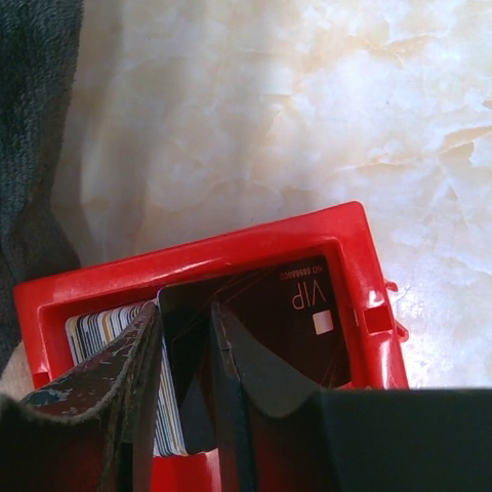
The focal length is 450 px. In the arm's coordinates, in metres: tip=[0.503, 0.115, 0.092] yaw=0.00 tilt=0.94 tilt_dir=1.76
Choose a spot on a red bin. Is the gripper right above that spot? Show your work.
Red bin: at (195, 256)
Going straight down, the gripper lands at: (188, 309)
Gap right in the image ≈ 0.004 m
Gap up in the image ≈ 0.018 m
Image right, in the arm's axes = (cos(yaw), sin(yaw)) = (cos(0.00), sin(0.00)) = (1.000, 0.000)
Image up, in the arm's axes = (-sin(yaw), cos(yaw)) = (0.000, 1.000)
Move = gap right × image right + gap up × image up = 0.004 × (1.000, 0.000) + 0.018 × (0.000, 1.000) = (0.004, 0.018) m
New position = tip + move = (0.503, 0.115) + (0.004, 0.018) = (0.507, 0.133) m
Distance to move = √(0.004² + 0.018²) = 0.018 m
Lined up (within 0.02 m)? 0.018 < 0.02, so yes
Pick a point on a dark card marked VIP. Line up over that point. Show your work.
Dark card marked VIP: at (298, 308)
Going straight down, the gripper lands at: (188, 309)
Gap right in the image ≈ 0.036 m
Gap up in the image ≈ 0.001 m
Image right, in the arm's axes = (cos(yaw), sin(yaw)) = (cos(0.00), sin(0.00)) = (1.000, 0.000)
Image up, in the arm's axes = (-sin(yaw), cos(yaw)) = (0.000, 1.000)
Move = gap right × image right + gap up × image up = 0.036 × (1.000, 0.000) + 0.001 × (0.000, 1.000) = (0.036, 0.001) m
New position = tip + move = (0.503, 0.115) + (0.036, 0.001) = (0.539, 0.116) m
Distance to move = √(0.036² + 0.001²) = 0.036 m
Lined up before the move (within 0.02 m)? 0.036 ≥ 0.02, so no
